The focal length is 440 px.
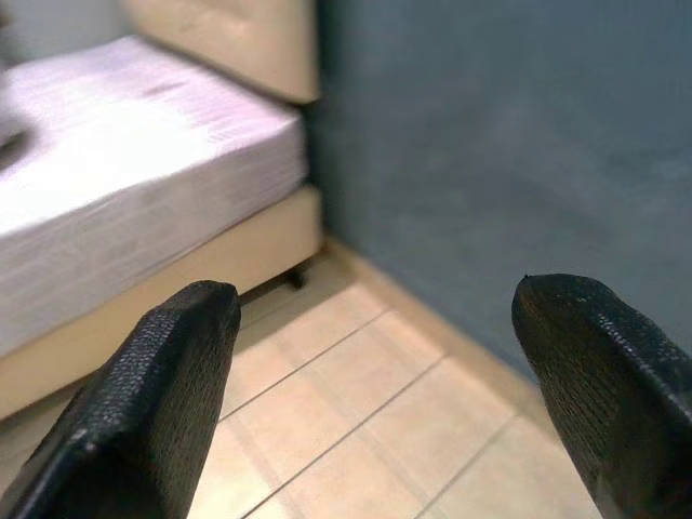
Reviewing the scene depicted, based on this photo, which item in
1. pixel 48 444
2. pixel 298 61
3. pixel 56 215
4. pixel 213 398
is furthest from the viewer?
pixel 298 61

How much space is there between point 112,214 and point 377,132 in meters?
0.495

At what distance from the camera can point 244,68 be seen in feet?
2.982

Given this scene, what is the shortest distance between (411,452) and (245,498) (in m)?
0.310

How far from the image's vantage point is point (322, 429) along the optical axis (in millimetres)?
854

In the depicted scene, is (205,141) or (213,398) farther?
(205,141)

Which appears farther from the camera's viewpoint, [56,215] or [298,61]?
[298,61]

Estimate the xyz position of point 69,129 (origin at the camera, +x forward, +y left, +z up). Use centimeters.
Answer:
(88.0, 56.4, 25.7)

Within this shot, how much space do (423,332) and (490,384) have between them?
184 mm

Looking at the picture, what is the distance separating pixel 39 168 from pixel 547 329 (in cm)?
92.5

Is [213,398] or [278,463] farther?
[278,463]

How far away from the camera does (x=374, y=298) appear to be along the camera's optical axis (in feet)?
3.593

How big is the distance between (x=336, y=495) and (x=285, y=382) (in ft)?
0.820

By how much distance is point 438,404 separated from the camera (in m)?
0.880

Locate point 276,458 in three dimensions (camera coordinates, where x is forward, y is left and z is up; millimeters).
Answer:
(818, 136, -380)

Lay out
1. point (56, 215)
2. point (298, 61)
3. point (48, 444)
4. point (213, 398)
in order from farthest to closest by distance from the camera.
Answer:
point (298, 61) → point (56, 215) → point (213, 398) → point (48, 444)

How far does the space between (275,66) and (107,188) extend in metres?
0.377

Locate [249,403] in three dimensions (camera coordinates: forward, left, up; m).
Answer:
(0.896, 0.204, -0.302)

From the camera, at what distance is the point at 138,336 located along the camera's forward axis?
7.0 cm

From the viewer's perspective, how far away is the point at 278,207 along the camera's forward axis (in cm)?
94.2

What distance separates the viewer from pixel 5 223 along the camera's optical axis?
0.664 metres

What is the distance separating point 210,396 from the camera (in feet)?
0.268

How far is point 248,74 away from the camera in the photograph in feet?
2.980
